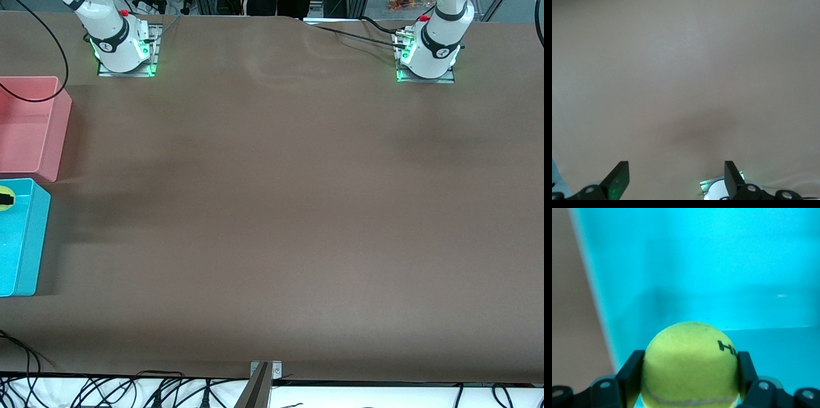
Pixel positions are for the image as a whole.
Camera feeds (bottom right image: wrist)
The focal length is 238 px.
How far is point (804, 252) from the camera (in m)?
0.257
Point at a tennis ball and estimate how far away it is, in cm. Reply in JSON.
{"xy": [690, 370], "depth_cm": 12.3}
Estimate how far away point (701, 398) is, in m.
0.119
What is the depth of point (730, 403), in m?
0.126
